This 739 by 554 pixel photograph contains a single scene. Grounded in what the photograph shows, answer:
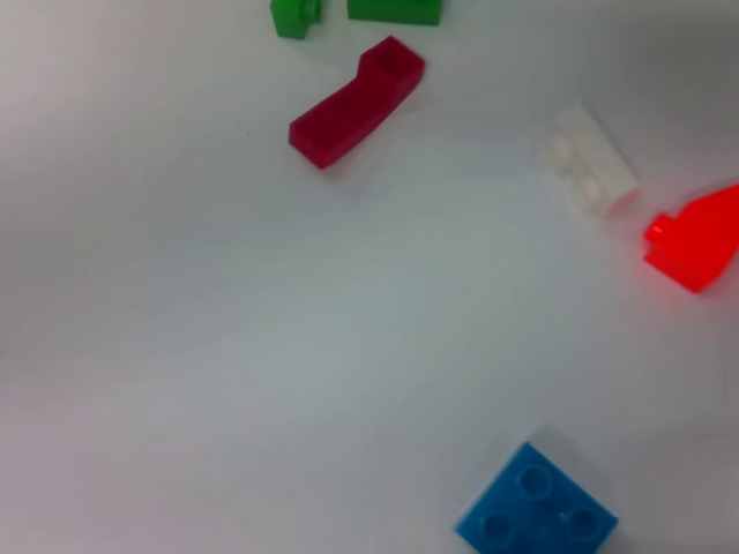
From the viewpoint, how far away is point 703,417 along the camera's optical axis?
0.200 metres

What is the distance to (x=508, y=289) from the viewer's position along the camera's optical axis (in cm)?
21.3

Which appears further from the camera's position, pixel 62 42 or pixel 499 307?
pixel 62 42

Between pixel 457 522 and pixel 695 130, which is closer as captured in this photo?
pixel 457 522

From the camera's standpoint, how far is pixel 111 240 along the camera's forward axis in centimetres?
22.1

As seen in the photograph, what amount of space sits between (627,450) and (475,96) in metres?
0.120

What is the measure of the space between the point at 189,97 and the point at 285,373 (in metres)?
0.099

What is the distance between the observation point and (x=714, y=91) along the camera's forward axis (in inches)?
9.01

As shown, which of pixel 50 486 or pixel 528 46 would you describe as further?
pixel 528 46

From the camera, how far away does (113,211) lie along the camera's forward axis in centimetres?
22.4

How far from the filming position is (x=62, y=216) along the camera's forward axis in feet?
0.733

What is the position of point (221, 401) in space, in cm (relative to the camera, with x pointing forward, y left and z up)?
(20.5, 4.5, -3.5)

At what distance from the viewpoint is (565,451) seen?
199 millimetres

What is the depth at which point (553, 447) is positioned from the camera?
0.654 feet

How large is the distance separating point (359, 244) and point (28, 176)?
4.32 inches

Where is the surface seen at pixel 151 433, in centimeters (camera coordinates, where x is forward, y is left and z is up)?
(20.3, 6.5, -4.4)

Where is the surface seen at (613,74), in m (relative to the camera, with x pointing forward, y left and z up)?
(0.232, -0.078, 0.068)

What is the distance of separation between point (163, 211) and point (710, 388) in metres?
0.173

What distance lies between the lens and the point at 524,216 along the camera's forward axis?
0.219 m

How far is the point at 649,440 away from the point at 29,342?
183 mm

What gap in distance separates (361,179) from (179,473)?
10.4 cm
